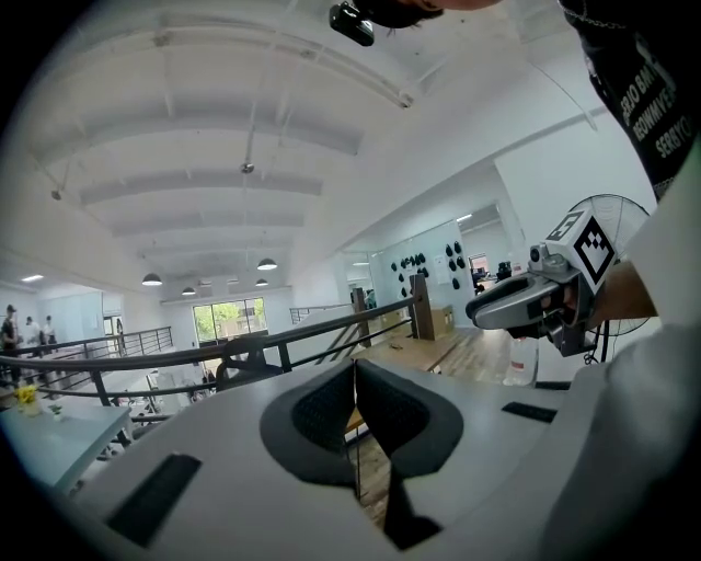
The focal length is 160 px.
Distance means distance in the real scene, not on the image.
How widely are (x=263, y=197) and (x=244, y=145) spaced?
150.1 centimetres

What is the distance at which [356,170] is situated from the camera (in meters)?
2.557

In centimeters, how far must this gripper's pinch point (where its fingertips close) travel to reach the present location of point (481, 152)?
192.9

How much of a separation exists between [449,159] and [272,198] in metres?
3.643

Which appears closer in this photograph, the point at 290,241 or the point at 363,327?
the point at 363,327

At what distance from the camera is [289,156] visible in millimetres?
2403

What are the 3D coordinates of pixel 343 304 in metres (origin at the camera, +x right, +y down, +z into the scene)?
(-0.218, 0.617, 4.031)

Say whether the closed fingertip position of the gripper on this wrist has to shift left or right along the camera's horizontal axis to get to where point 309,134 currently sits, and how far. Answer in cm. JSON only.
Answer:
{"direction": "left", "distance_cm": 65.3}

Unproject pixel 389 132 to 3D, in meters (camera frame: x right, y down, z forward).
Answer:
(0.526, -2.089, 1.851)

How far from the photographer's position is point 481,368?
1531 millimetres

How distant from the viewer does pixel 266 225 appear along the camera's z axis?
4.161 meters

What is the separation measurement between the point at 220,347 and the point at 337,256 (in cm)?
350.0

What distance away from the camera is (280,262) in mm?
6254

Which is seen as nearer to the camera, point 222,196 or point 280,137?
point 280,137

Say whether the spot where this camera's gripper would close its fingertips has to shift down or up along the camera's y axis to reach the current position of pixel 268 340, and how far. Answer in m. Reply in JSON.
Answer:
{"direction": "down", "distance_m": 0.341}

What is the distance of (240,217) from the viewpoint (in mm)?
3728

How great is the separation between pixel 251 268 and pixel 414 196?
6.025 meters

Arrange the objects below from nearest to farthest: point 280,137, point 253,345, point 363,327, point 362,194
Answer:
point 253,345
point 280,137
point 362,194
point 363,327

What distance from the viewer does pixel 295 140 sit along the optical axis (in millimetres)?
1939

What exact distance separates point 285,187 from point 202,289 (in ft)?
15.861

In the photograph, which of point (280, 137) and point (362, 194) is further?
point (362, 194)

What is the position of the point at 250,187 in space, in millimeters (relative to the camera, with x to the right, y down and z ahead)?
(-2064, -1853, 2784)

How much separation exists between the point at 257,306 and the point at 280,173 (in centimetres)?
498.7

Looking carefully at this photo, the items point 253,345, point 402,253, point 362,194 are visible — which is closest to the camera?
point 253,345

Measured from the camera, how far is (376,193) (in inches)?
91.17

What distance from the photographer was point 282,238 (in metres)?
5.375

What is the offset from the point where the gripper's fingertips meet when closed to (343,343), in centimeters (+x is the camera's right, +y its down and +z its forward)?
(-16.2, 107.6, 266.2)
